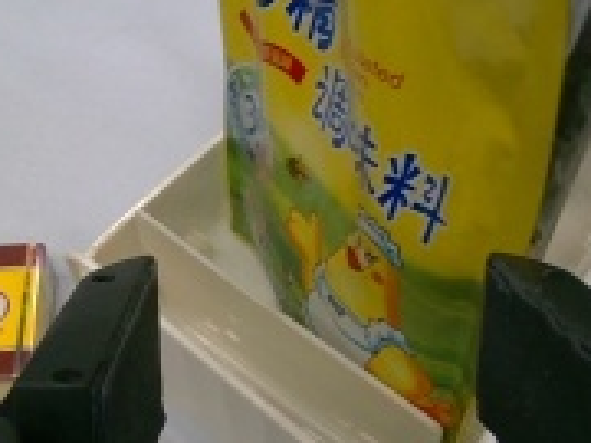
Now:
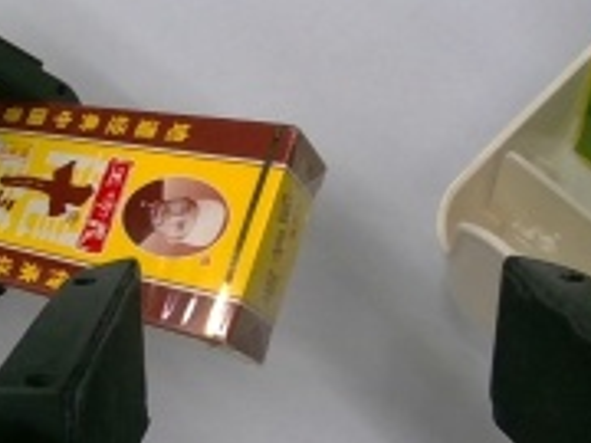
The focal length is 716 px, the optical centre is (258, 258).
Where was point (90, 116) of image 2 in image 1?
moved
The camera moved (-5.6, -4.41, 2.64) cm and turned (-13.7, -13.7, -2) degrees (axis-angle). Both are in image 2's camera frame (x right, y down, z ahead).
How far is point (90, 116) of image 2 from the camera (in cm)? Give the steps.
Match in image 1: it moved, so can't triangulate
Estimated depth ≈ 21.2 cm
